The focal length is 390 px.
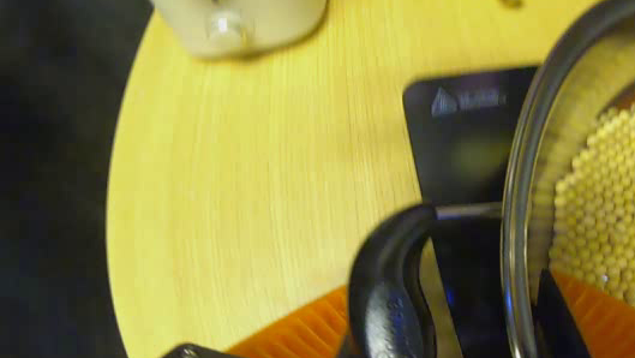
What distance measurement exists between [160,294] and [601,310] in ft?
0.85

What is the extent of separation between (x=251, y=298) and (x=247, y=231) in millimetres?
48

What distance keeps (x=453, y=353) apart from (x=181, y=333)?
0.17 m

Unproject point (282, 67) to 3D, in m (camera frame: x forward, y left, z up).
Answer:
(0.277, 0.030, 0.091)

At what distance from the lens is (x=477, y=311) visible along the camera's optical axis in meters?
0.17

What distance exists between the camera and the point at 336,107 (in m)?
0.26

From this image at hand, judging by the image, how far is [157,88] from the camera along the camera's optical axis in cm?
29.7

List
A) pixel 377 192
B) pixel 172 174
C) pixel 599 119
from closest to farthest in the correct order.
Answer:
pixel 599 119 < pixel 377 192 < pixel 172 174

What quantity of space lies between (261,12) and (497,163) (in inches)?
7.34

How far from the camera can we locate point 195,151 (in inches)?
10.79

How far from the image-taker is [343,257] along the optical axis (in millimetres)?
221

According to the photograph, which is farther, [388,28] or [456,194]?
[388,28]

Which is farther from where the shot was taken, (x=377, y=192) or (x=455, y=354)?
(x=377, y=192)

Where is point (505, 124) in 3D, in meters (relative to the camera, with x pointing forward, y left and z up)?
(0.203, -0.110, 0.036)

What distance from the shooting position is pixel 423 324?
0.10 m

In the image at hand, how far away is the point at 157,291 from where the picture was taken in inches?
9.77

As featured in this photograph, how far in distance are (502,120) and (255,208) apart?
168 millimetres

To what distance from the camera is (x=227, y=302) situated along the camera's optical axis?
0.23 m

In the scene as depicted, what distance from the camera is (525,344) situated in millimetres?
93

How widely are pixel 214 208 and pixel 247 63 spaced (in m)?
0.12

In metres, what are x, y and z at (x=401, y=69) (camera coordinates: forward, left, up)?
(0.251, -0.056, 0.086)

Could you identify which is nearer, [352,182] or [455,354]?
[455,354]

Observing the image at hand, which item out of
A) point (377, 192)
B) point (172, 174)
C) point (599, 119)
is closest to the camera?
point (599, 119)
